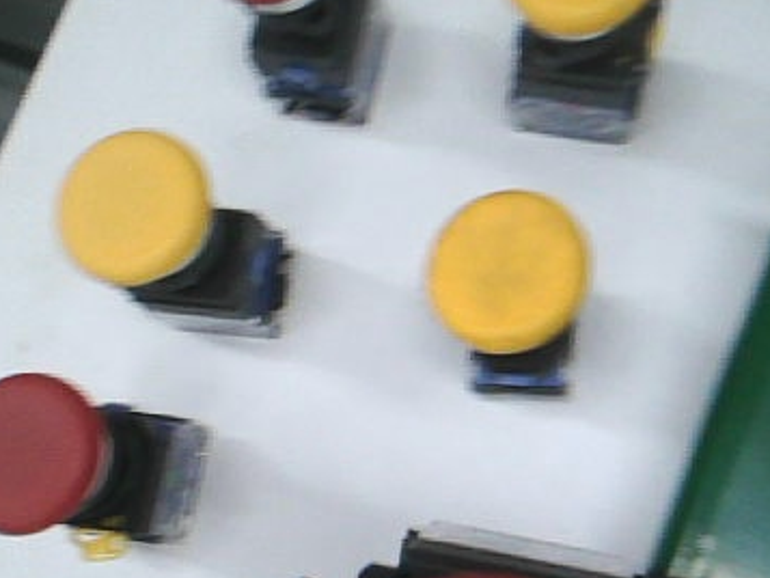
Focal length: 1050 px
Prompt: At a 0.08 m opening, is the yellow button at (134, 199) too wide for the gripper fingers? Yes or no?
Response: no

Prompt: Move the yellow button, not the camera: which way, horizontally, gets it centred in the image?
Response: right

